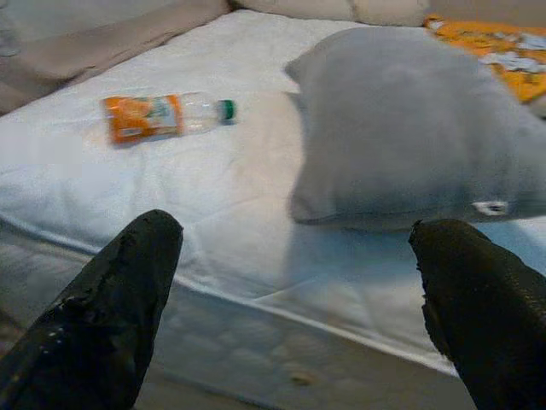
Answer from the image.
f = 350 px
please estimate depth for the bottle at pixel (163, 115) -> 460 millimeters.
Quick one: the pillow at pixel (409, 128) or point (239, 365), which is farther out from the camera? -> Point (239, 365).
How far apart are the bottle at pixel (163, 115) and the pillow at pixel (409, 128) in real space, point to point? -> 316 millimeters.
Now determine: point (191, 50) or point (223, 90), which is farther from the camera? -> Point (191, 50).
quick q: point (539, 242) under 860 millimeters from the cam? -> Yes.
